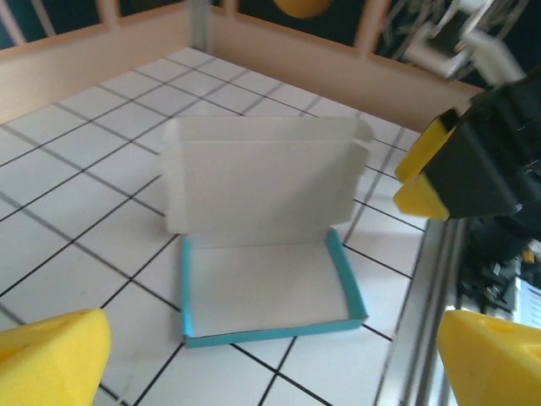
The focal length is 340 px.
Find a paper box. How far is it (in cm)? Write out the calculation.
Position in the image: (259, 186)
Endpoints: (267, 117), (267, 338)
Span in the image = 338 - 117 = 221 px
Actual span ≈ 23.4 cm
Distance = focal length * actual span / span in the image = 340 * 23.4 / 221 = 36.0 cm
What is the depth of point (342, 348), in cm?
36.9
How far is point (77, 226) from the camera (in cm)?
44.3
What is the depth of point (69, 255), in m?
0.410
